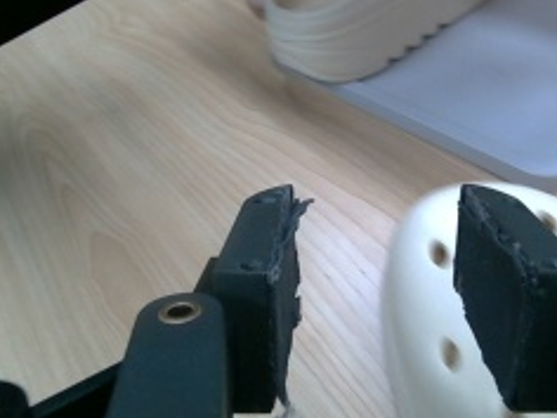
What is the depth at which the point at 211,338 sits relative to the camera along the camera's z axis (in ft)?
0.215

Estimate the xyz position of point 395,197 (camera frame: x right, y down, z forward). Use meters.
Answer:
(0.063, -0.006, 0.272)

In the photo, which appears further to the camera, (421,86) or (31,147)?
(31,147)

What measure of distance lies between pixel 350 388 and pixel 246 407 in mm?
149

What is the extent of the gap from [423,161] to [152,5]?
0.343 m

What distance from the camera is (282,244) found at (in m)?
0.083

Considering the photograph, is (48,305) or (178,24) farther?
(178,24)

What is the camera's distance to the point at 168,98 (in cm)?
39.4

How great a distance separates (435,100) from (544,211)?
0.141 metres

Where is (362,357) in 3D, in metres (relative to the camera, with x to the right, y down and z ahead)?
(0.037, 0.065, 0.223)

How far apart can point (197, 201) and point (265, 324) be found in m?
0.246

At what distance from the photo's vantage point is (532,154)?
24.8cm

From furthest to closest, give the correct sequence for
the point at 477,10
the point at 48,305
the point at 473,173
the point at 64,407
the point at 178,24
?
the point at 178,24, the point at 477,10, the point at 48,305, the point at 473,173, the point at 64,407

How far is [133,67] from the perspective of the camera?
0.439 m

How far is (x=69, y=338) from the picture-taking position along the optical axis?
0.916 ft

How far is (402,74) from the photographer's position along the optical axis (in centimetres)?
31.9

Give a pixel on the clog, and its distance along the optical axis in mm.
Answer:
(428, 343), 152 mm

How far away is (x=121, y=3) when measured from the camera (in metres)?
0.527
